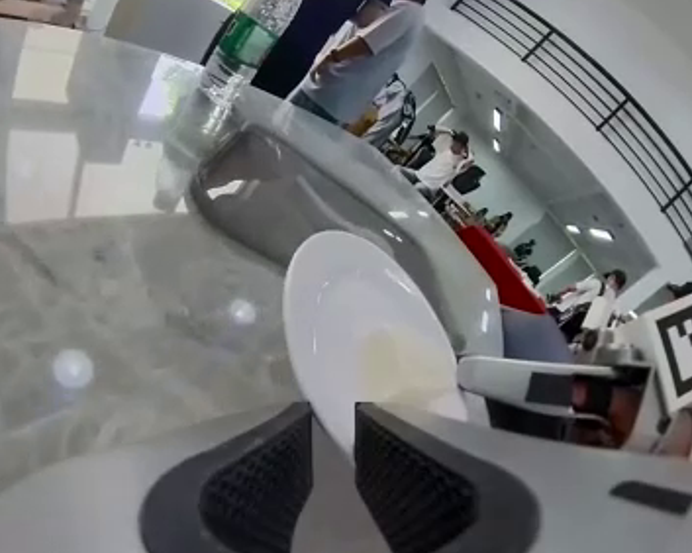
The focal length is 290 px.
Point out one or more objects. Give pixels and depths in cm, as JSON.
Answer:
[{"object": "white plate", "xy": [365, 332], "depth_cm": 16.2}]

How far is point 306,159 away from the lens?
42.2 centimetres

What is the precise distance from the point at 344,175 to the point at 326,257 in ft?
1.274

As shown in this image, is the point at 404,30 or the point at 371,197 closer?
the point at 371,197

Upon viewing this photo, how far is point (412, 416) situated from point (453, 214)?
3574 millimetres

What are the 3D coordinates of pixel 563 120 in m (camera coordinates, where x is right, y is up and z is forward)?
(3.039, 2.085, 3.263)

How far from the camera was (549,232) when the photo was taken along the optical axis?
17.525 ft

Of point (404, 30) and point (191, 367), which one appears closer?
point (191, 367)

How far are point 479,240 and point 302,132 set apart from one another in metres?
1.339

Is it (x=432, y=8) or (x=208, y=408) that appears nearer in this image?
(x=208, y=408)

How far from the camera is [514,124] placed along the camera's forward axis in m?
4.264

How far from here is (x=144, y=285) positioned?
14.2 cm

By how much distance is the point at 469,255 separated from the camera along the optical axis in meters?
0.886

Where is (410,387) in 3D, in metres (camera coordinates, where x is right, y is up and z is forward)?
(0.037, -0.063, 0.163)

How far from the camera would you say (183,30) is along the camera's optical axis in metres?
1.114

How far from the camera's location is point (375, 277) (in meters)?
0.182

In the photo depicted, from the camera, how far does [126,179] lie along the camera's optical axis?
170mm

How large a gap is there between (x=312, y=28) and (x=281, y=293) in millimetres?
1087
